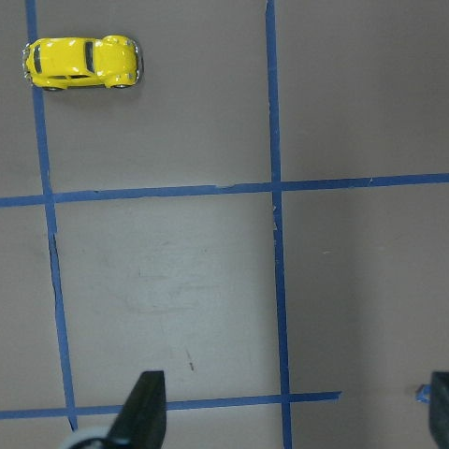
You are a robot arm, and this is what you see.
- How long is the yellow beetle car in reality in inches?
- 4.4 inches.
